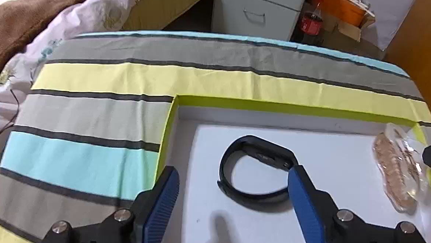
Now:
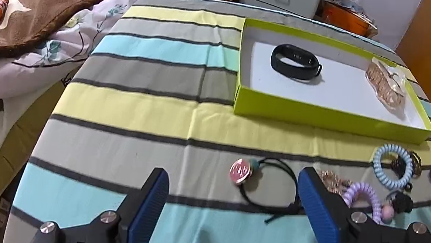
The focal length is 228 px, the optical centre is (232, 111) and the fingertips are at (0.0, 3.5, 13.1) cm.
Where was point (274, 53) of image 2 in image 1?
[227, 156]
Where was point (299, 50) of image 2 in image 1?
[269, 146]
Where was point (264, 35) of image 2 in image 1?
[214, 113]
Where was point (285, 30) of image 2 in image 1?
[247, 104]
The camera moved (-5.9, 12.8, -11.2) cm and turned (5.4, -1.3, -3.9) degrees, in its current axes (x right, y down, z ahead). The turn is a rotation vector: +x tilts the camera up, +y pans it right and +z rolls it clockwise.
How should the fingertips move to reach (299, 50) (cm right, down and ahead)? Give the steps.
Match in image 1: (269, 146)
Lens distortion: small
Without the rotation = (269, 146) rotated by (-5.4, 1.3, 3.9) degrees = (272, 171)
Disparity in y = 171 - 50 = 121 px
Pixels from centre = 171 - 111 = 60 px
Depth = (focal length * move down - pixels from centre * move ahead) / disparity = (228 * 12.8 - 60 * (-11.2)) / 121 = (2918.4 - (-672)) / 121 = 3590.4 / 121 = 29.7 cm
Right of the camera ~ 9.3 cm
Down from the camera ~ -8.4 cm
From the fingertips = (right, down, depth) - fingertips = (9.3, -8.4, 29.7) - (0.0, 3.5, 13.1) = (9.3, -11.9, 16.6) cm
Between the fingers? no
